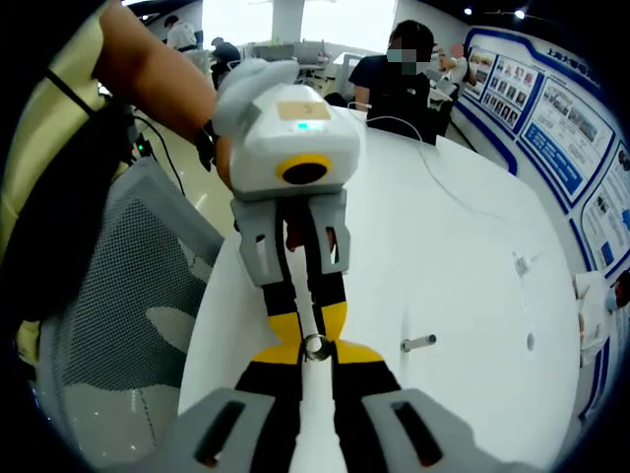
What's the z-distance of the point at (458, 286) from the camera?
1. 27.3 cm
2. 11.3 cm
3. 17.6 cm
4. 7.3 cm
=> 1
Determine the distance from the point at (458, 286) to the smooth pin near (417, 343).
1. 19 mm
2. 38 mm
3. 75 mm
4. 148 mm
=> 4
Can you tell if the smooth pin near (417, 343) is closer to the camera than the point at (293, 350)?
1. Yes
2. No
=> 2
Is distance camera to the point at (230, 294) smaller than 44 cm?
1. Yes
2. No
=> 1
